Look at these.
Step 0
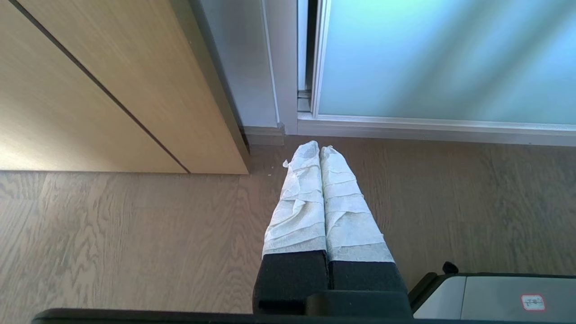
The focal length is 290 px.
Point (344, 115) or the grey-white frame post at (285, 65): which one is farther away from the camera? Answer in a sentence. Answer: Between point (344, 115) and the grey-white frame post at (285, 65), the greater distance from the camera belongs to point (344, 115).
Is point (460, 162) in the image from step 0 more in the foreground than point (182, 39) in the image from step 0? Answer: no
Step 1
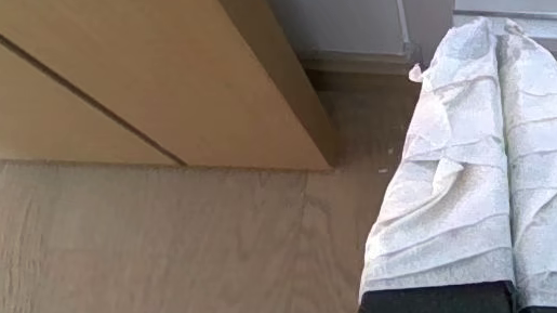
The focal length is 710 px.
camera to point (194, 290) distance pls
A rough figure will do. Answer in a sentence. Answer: The range from the camera to point (194, 290) is 75 cm.
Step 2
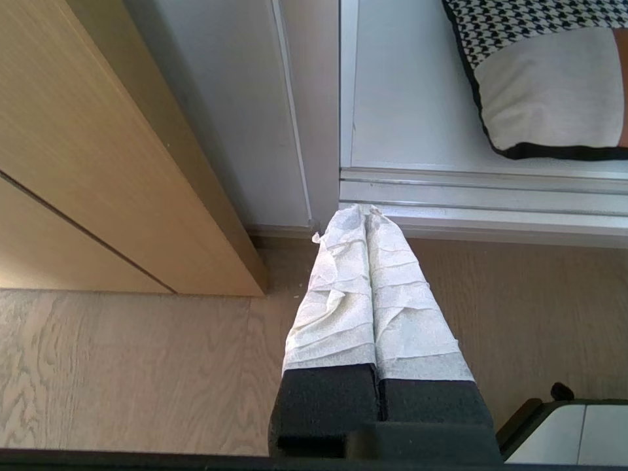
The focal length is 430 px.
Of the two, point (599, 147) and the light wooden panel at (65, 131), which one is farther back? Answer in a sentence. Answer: Checking point (599, 147) against the light wooden panel at (65, 131), the farther from the camera turns out to be point (599, 147).
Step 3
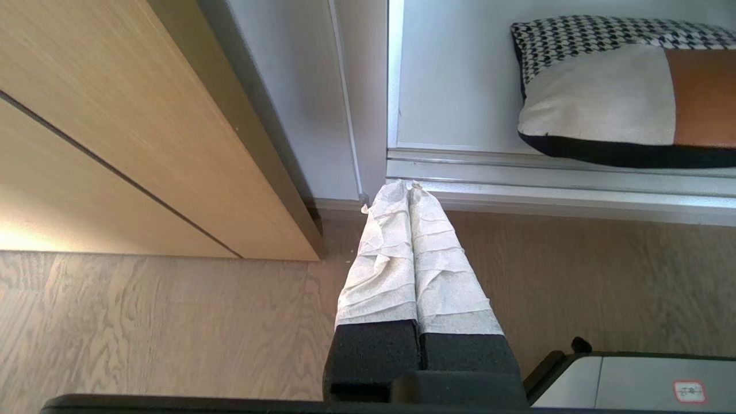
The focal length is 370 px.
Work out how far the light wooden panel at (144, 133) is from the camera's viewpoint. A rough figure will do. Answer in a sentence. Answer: Along the camera's viewing axis, the light wooden panel at (144, 133) is 32 cm out.
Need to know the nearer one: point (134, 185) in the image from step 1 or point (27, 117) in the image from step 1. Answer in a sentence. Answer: Of point (134, 185) in the image from step 1 and point (27, 117) in the image from step 1, the one in front from the camera's view is point (27, 117) in the image from step 1.
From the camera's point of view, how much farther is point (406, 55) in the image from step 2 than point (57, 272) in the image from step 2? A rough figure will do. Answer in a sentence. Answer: Compared with point (57, 272) in the image from step 2, point (406, 55) in the image from step 2 is farther from the lens by 19 cm.
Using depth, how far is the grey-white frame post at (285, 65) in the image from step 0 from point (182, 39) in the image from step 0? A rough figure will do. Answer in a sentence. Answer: A string stretched from the grey-white frame post at (285, 65) in the image from step 0 to point (182, 39) in the image from step 0 would measure 25 cm.
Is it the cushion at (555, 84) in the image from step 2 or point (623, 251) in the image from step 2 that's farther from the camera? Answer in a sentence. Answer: Depth comparison of the cushion at (555, 84) in the image from step 2 and point (623, 251) in the image from step 2: the farther is point (623, 251) in the image from step 2.
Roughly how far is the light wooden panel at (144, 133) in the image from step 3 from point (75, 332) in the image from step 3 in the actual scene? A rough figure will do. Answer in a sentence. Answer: The estimated distance from point (75, 332) in the image from step 3 to the light wooden panel at (144, 133) in the image from step 3 is 61 cm.
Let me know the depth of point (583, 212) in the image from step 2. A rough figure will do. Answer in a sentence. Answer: From where the picture was taken, point (583, 212) in the image from step 2 is about 70 cm away.
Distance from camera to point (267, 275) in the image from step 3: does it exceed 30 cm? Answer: yes
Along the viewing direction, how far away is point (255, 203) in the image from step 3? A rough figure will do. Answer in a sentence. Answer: Measured from the camera, point (255, 203) in the image from step 3 is 45 cm away.
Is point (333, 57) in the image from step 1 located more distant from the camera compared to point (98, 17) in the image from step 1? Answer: yes
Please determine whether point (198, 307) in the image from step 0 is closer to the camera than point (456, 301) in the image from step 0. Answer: no
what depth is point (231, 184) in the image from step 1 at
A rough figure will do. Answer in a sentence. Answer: Point (231, 184) in the image from step 1 appears at a camera distance of 77 cm.
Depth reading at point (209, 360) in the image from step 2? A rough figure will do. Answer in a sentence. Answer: Relative to the camera, point (209, 360) in the image from step 2 sits at a depth of 70 cm.
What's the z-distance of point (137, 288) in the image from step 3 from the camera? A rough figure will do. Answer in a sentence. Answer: Point (137, 288) in the image from step 3 is at a depth of 72 cm.
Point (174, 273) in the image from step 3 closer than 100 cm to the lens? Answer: yes
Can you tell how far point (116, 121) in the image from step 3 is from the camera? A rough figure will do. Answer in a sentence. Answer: As far as I can tell, point (116, 121) in the image from step 3 is 31 cm from the camera.
